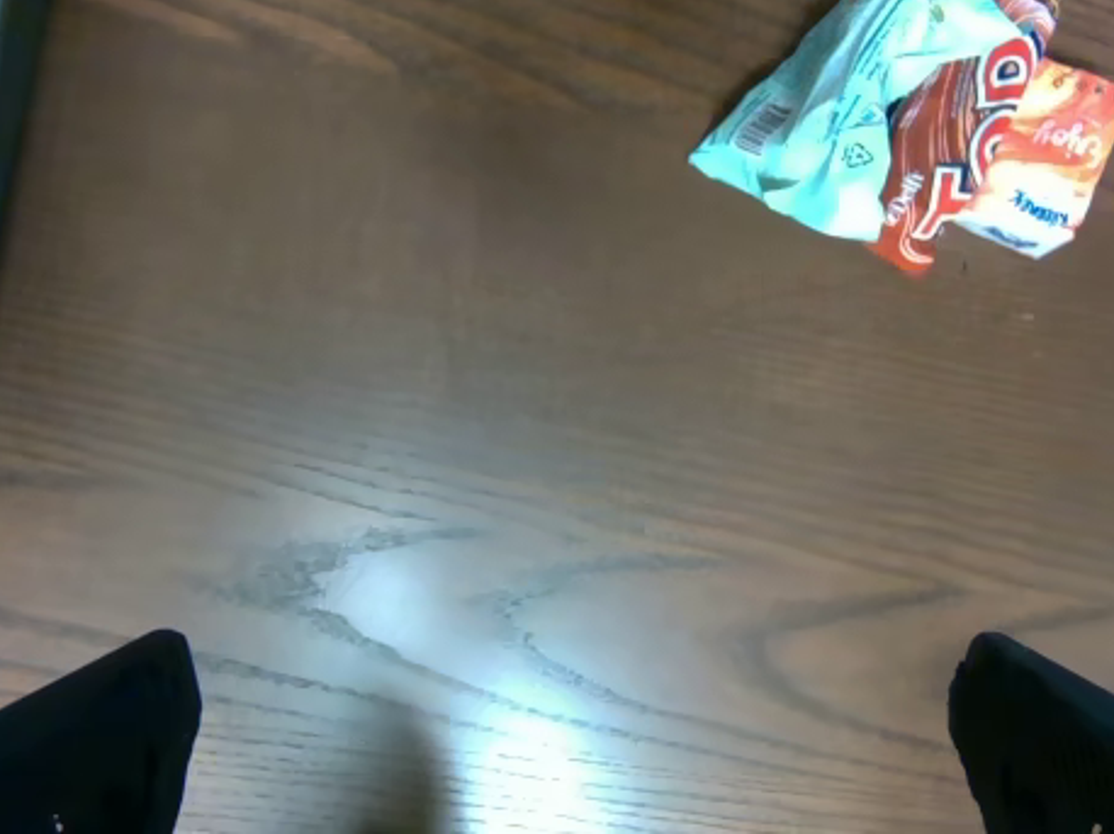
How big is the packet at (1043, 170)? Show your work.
Actual span ≈ 7.1 cm
Edges: (1007, 243), (1091, 76)
Span in the image = √((1091 - 1007)² + (243 - 76)²) = 187 px
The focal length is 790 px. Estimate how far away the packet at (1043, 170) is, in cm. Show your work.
Distance = focal length × actual span / span in the image = 790 × 7.1 / 187 = 30.0 cm
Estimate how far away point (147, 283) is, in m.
0.313
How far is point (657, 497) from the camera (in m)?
0.343
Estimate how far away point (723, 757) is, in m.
0.356
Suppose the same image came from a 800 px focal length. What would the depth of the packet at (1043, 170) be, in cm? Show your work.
Distance = focal length × actual span / span in the image = 800 × 7.1 / 187 = 30.4 cm
